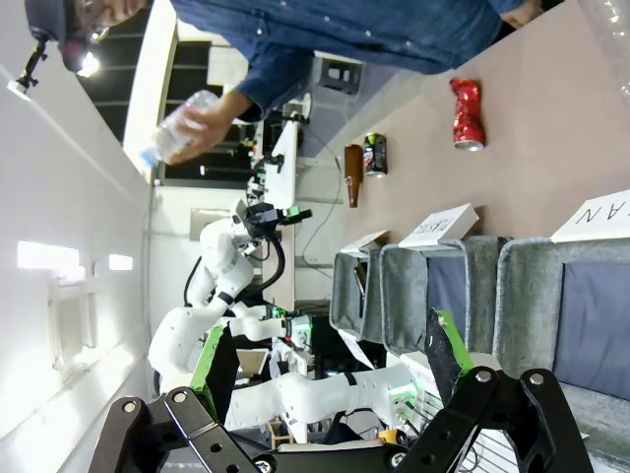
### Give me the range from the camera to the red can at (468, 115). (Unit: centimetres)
55 centimetres

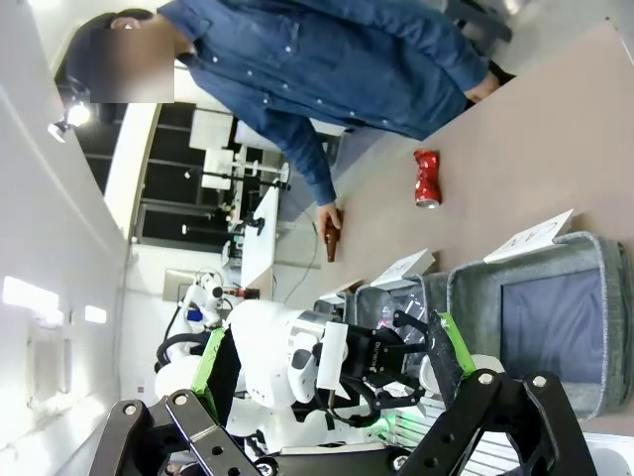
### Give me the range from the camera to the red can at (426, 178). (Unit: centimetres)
75 centimetres

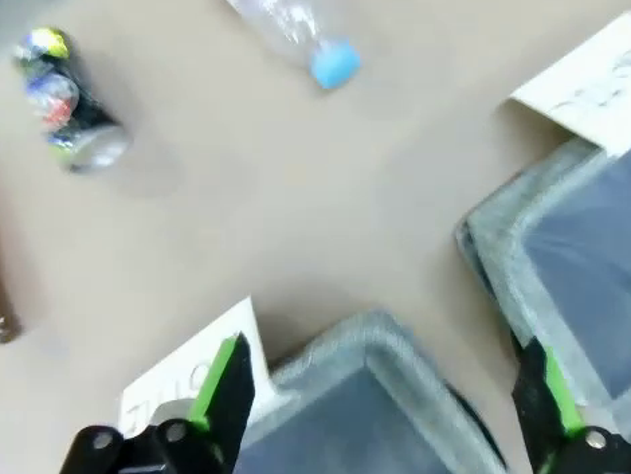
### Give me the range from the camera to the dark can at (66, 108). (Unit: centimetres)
31 centimetres

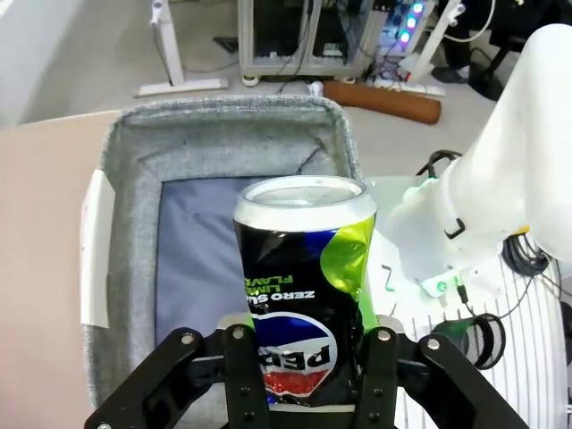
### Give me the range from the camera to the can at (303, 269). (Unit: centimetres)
10 centimetres

